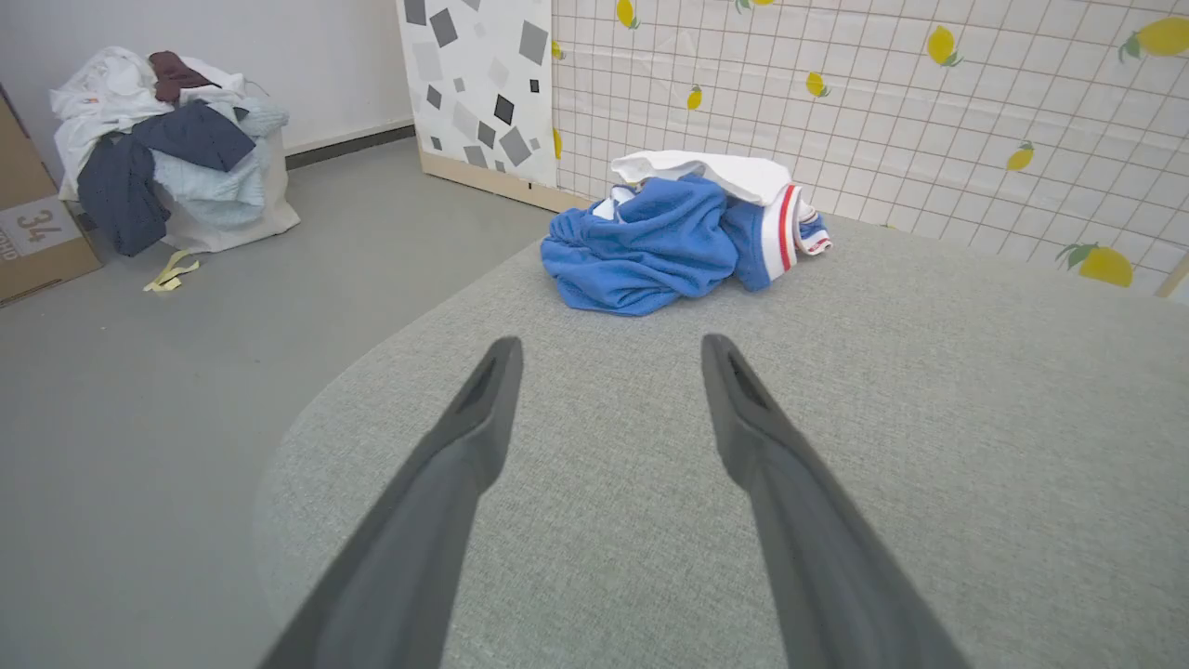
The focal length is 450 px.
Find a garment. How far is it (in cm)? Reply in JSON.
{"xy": [629, 261], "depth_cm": 30.9}
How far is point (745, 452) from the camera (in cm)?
8.0
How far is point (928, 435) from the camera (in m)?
0.23
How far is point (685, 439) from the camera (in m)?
0.23
